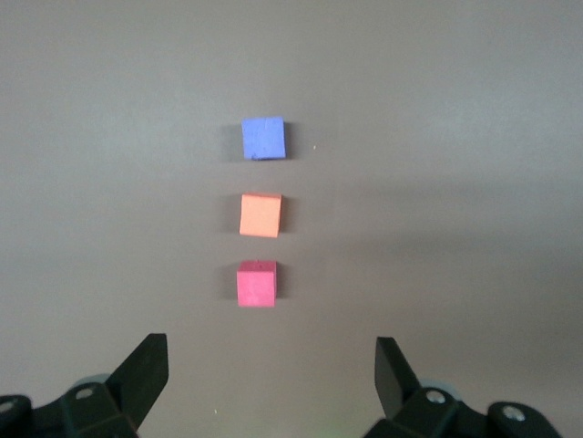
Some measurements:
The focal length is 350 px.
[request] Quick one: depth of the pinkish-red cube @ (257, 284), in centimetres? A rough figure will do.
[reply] ~57 centimetres
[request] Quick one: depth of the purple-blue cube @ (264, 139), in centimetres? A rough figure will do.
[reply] ~53 centimetres
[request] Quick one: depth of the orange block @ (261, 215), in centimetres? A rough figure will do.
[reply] ~56 centimetres
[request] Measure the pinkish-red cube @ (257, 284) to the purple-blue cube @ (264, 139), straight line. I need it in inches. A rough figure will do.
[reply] ~9 inches
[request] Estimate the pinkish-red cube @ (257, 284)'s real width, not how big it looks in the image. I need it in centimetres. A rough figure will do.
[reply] ~7 centimetres
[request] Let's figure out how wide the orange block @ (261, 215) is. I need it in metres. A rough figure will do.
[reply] ~0.06 metres
